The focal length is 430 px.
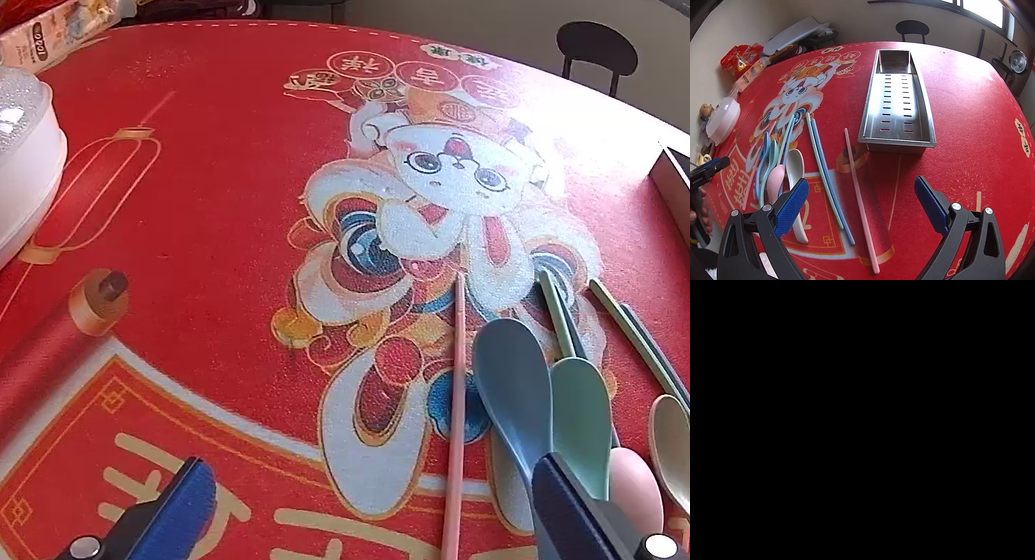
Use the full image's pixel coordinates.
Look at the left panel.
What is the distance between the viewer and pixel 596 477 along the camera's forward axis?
0.527ft

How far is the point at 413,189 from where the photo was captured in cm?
29.9

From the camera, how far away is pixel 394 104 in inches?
14.98

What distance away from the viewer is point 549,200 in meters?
0.313

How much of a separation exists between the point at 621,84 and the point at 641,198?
109.3 cm

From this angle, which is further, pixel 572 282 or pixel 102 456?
pixel 572 282

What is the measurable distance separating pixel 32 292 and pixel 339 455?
8.49 inches

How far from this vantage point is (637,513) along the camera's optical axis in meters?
0.143

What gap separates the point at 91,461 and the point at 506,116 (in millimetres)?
445

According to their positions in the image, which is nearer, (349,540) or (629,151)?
(349,540)

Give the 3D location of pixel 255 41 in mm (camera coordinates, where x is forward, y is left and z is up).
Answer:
(474, 115, 304)

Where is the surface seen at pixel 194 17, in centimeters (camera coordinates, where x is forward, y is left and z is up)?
(64.0, 27.6, 48.4)

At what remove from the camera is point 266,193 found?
0.934 ft

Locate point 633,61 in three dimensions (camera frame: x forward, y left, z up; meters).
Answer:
(0.807, -0.706, 0.594)

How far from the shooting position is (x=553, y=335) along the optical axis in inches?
9.07

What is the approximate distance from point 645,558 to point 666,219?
0.392 m

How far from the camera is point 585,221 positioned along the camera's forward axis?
0.990ft

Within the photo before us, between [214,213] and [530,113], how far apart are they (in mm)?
347

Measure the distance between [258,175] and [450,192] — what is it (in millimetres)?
137

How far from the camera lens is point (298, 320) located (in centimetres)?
22.3

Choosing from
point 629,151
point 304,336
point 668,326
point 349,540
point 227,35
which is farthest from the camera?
point 227,35

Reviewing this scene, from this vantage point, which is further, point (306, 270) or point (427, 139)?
point (427, 139)

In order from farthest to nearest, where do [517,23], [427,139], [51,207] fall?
[517,23] > [427,139] > [51,207]
